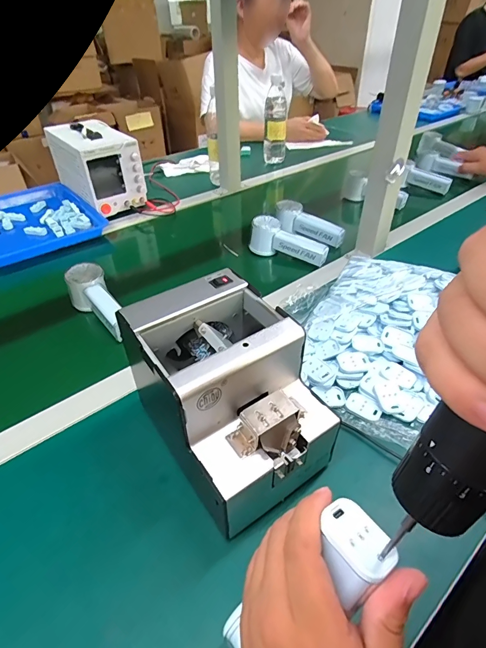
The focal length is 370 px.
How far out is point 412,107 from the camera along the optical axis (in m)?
0.544

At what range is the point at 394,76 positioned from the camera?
1.696ft

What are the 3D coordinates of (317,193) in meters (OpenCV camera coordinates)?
(0.258, -0.450, 1.281)

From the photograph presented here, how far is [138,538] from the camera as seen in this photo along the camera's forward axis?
0.329 meters

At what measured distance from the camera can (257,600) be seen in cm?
19.7

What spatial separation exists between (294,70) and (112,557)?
185.7cm

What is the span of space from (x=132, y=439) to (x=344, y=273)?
407mm

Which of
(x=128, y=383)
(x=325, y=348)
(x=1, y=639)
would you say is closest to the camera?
(x=1, y=639)

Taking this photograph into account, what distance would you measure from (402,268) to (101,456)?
49.1cm

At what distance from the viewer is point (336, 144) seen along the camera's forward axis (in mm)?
1354

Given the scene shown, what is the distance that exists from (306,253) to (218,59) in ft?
1.762

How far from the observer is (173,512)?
344 millimetres

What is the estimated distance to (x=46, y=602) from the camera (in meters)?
0.296

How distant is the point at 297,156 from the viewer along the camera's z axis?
4.542 feet

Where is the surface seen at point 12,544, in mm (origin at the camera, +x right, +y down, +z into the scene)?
(-203, 193, 326)

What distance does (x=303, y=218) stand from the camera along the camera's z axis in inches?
29.65

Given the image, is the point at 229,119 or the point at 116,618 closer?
the point at 116,618

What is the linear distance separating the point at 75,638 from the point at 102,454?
0.146 meters

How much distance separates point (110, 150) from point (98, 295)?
0.426 meters

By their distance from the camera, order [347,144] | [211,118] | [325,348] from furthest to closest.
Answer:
[347,144] > [211,118] > [325,348]

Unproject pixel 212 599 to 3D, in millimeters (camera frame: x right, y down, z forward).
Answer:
(-24, 215, 289)

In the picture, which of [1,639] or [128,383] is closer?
[1,639]
